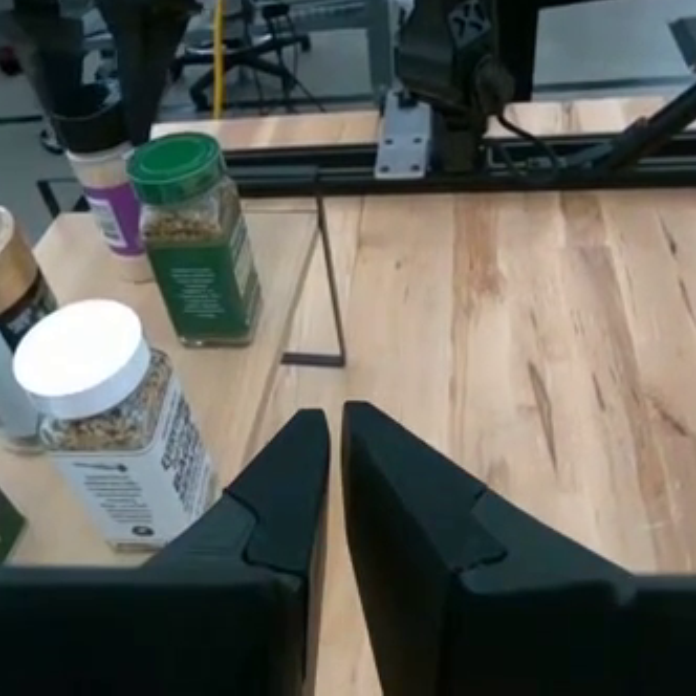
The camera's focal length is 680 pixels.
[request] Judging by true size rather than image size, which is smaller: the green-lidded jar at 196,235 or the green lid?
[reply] green lid
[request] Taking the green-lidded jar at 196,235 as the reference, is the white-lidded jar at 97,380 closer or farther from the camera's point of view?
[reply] closer
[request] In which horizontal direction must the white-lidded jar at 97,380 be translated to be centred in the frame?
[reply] right
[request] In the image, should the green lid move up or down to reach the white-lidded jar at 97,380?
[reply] down
